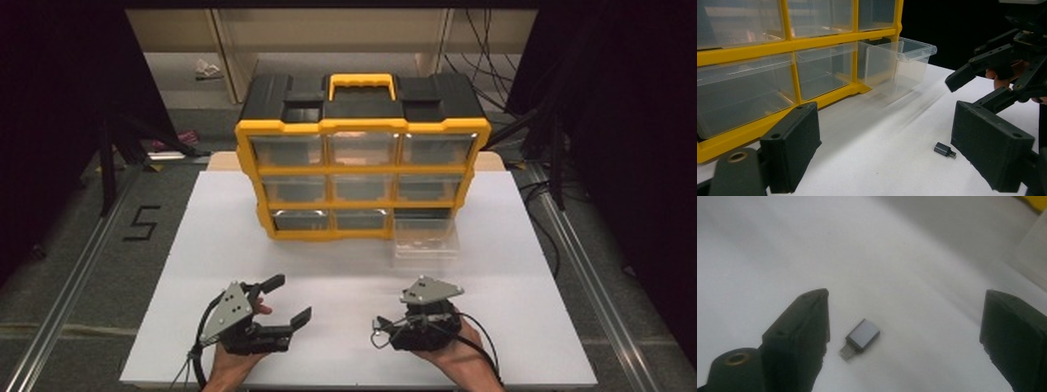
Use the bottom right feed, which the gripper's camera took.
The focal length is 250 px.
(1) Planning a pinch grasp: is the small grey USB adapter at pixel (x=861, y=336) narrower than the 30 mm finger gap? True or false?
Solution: true
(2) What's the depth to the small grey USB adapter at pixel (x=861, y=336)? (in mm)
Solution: 165 mm
